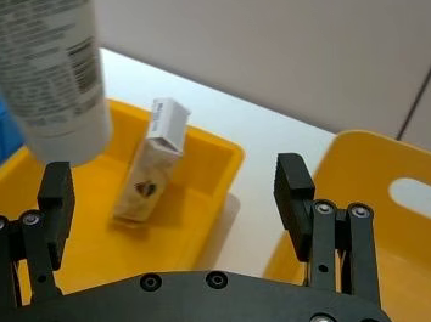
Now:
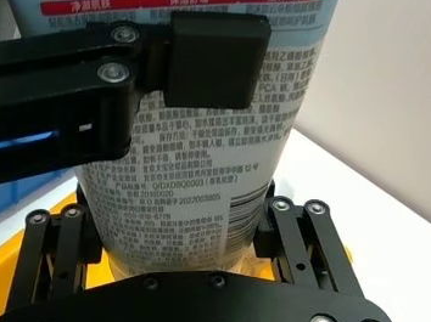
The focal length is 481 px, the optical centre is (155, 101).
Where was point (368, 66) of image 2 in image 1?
[238, 17]
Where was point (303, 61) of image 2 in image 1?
out of view
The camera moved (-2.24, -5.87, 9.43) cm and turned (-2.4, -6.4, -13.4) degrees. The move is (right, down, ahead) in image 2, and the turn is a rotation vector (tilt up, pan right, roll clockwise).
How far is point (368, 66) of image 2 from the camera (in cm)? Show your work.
Same point in image 1: (238, 17)
Lens distortion: small
Corrected for the turn = (238, 17) rotated by (2.4, 6.4, 13.4) degrees = (315, 22)
Shift in x = 315 - 368 = -53 px
Pixels from centre = 315 - 155 = 160 px
Depth = (focal length * move right - pixels from centre * move ahead) / shift = (481 * (-2.24) - 160 * 9.43) / (-53) = (-1077.44 - 1508.8) / (-53) = -2586.24 / (-53) = 48.8 cm
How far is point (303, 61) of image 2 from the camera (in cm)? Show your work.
Same point in image 1: out of view, so can't triangulate
Depth by eye ~ 8.9 cm
